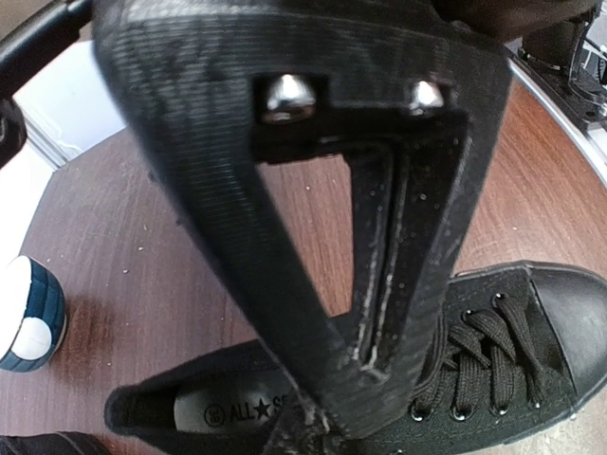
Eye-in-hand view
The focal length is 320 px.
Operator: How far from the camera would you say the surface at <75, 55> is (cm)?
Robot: 36.3 cm.
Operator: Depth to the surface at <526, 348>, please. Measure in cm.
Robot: 10.0 cm.
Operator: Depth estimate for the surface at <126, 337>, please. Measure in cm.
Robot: 21.7 cm.
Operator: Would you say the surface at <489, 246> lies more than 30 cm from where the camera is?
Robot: No.
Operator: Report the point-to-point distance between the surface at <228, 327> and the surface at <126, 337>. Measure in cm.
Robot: 9.7 cm.
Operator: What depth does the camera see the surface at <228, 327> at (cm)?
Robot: 19.9 cm.
